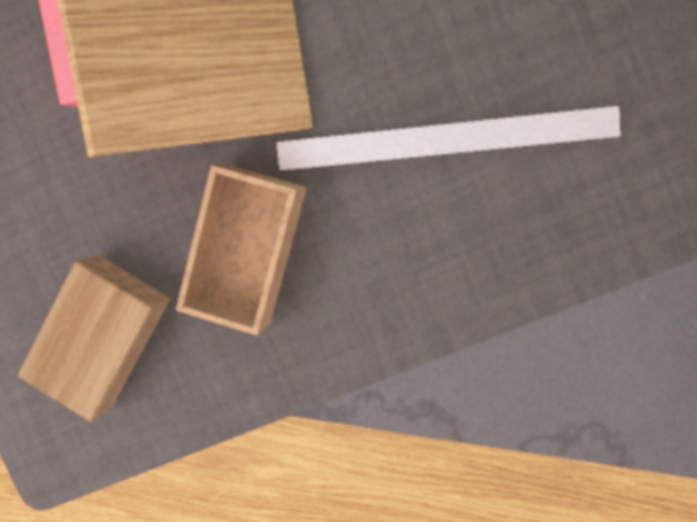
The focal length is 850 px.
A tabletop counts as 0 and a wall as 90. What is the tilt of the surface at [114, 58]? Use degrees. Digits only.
45
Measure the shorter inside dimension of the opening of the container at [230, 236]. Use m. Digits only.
0.04
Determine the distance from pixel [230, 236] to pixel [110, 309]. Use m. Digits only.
0.07
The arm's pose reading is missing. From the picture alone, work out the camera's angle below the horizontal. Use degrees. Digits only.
80
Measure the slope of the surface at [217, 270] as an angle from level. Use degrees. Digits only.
0
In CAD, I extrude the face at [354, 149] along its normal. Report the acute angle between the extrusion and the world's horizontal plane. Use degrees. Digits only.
90
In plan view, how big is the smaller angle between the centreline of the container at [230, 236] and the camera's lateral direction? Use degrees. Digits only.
74
